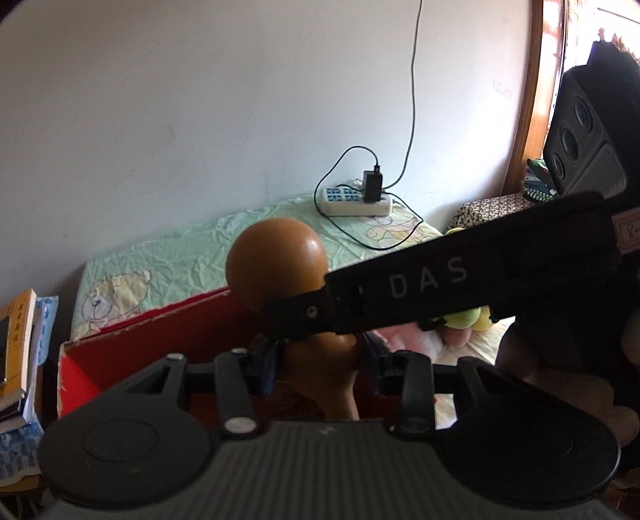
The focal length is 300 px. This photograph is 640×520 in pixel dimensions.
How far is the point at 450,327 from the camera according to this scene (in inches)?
13.44

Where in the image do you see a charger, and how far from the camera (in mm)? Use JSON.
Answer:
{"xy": [373, 187], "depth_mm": 628}

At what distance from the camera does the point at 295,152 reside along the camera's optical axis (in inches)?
26.35

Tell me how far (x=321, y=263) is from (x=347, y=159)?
67.9 cm

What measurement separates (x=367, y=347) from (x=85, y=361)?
11.36 inches

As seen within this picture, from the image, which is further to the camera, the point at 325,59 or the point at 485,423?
the point at 325,59

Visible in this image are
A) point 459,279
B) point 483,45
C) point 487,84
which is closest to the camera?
point 459,279

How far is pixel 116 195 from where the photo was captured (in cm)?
48.7

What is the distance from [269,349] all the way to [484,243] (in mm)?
91

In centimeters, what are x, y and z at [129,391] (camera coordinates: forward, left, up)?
(6.7, 5.9, -3.7)

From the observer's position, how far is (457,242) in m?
0.065

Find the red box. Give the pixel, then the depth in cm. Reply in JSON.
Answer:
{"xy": [160, 340], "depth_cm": 25.9}

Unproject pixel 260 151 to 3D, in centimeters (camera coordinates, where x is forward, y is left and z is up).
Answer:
(62.2, 15.7, 25.6)

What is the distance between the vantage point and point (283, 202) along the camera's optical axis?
709 mm

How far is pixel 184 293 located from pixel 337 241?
30.4 cm

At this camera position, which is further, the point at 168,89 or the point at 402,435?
the point at 168,89

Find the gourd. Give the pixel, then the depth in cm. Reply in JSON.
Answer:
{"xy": [276, 264], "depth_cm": 12.9}

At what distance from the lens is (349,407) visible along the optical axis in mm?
126

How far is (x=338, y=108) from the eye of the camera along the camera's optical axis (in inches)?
25.83

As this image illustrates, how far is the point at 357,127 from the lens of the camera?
0.716 meters
